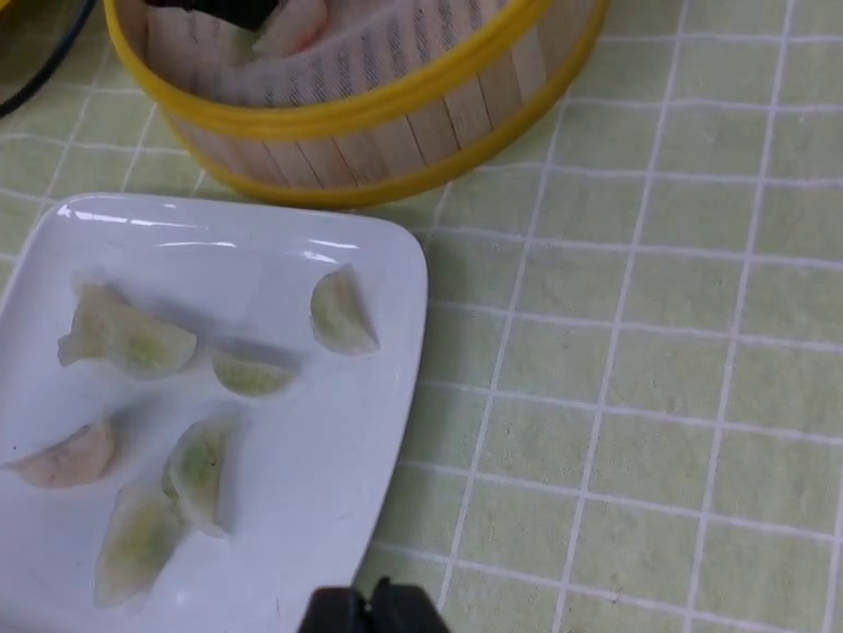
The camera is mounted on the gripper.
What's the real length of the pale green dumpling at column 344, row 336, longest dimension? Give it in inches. 1.6in
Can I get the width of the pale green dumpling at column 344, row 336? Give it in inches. 1.0in
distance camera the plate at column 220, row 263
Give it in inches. 19.9in
